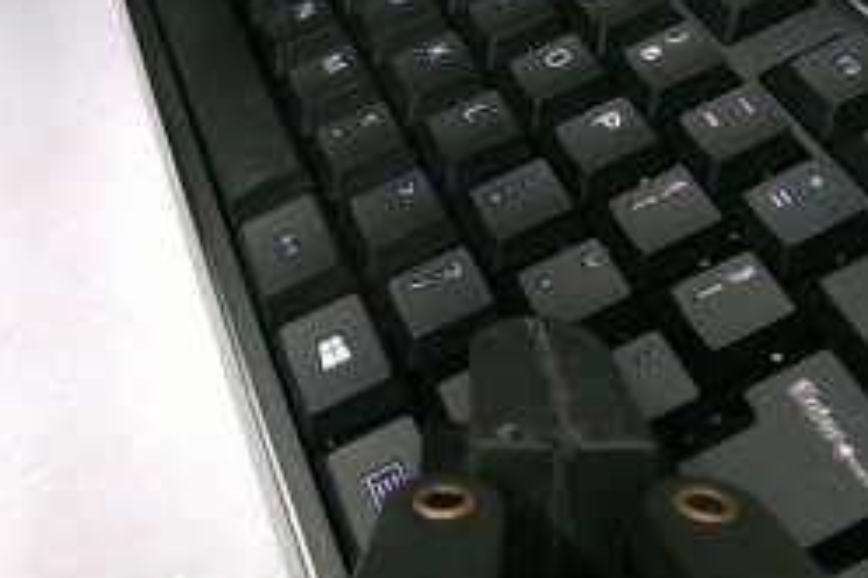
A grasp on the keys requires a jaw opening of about 1.7 cm.
